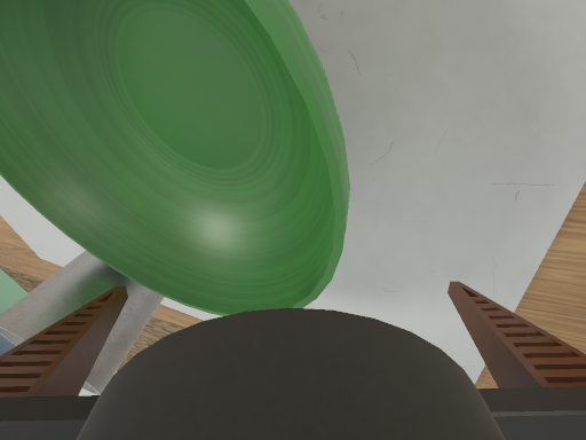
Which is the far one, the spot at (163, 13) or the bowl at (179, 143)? The bowl at (179, 143) is the more distant one.
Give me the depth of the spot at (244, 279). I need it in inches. It's 7.3 in away.
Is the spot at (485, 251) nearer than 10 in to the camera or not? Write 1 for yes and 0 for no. 1
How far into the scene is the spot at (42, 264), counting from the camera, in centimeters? Its depth is about 48.8 cm.
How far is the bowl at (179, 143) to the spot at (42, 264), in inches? Straight line: 16.7 in.
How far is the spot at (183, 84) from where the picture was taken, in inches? Estimated at 6.3 in.
